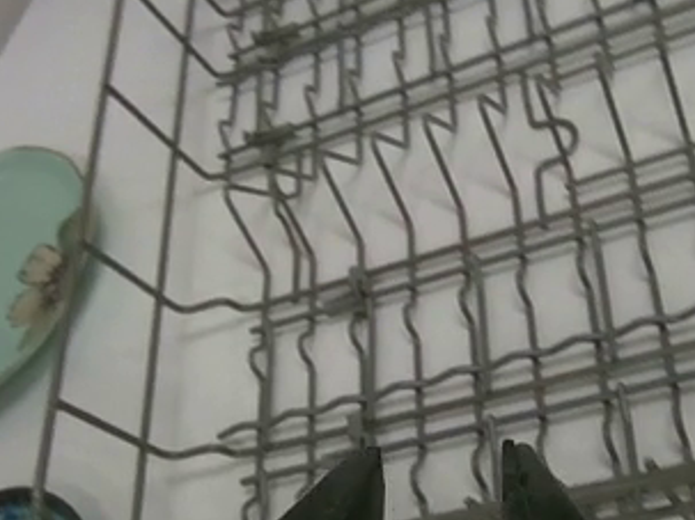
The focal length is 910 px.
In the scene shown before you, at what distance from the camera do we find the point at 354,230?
0.48m

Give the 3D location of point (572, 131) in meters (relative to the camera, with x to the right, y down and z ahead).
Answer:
(0.112, -0.064, 0.448)

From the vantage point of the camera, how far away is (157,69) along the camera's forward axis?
2.156ft

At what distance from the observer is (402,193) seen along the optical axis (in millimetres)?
486

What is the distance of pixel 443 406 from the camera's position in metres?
0.40

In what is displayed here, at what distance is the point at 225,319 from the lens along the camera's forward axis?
50.8 cm

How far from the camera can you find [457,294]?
434 millimetres

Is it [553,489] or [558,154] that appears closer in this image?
[553,489]

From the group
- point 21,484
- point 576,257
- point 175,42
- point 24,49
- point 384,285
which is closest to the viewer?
point 576,257

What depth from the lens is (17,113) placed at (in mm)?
719

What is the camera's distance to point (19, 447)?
0.54 meters

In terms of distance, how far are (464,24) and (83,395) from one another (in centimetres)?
30.3

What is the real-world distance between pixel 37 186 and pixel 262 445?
0.28 meters

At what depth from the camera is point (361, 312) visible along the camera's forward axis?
1.502 feet

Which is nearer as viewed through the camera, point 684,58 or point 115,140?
point 684,58

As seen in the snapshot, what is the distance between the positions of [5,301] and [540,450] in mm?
376

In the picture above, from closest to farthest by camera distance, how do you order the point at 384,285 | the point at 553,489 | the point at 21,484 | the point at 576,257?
the point at 553,489 → the point at 576,257 → the point at 384,285 → the point at 21,484

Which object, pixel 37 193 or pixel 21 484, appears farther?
pixel 37 193

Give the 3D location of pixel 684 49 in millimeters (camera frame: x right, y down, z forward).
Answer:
(167, -105, 442)

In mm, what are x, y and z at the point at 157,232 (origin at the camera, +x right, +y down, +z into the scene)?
(-113, -15, 571)

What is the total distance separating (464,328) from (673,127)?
5.43 inches

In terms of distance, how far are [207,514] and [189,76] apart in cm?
31.1

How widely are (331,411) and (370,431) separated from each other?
26 mm
